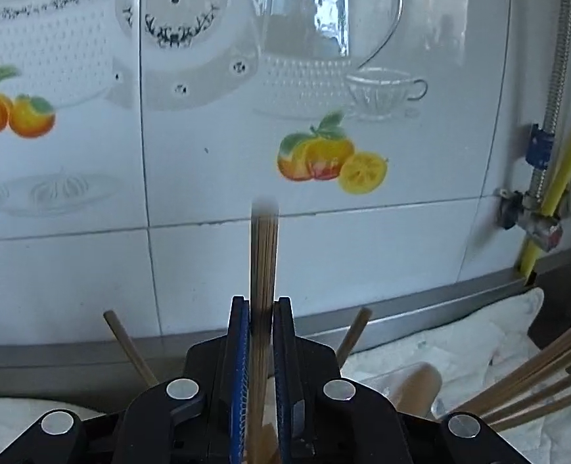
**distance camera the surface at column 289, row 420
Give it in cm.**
Roughly 7.6 cm from the viewpoint.

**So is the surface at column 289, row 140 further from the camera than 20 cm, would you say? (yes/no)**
Yes

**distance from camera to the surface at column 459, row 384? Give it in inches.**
Roughly 17.4 in from the viewpoint.

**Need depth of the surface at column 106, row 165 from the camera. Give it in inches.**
It's roughly 10.3 in from the lens.

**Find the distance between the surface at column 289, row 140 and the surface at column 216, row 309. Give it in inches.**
About 6.3 in apart.

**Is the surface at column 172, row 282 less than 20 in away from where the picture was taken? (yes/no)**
Yes

